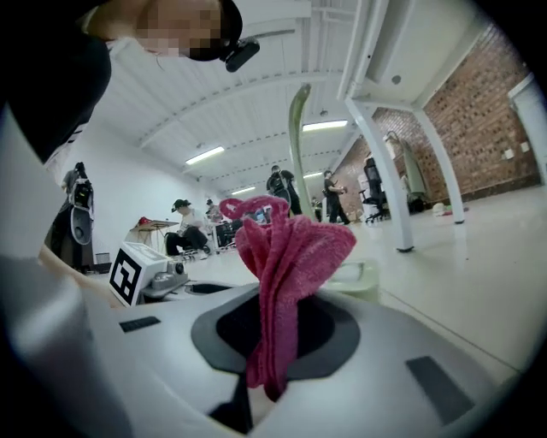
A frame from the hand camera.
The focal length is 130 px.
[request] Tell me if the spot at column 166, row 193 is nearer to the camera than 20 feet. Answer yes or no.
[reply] yes
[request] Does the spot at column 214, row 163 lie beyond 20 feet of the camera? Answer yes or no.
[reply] no
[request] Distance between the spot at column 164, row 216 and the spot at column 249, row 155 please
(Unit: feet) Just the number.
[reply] 10.8
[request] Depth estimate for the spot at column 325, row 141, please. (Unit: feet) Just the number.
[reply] 12.9
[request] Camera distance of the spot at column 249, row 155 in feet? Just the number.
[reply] 13.7
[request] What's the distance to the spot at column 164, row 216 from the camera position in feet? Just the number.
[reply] 9.6
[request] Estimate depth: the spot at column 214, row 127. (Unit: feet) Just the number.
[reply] 8.7
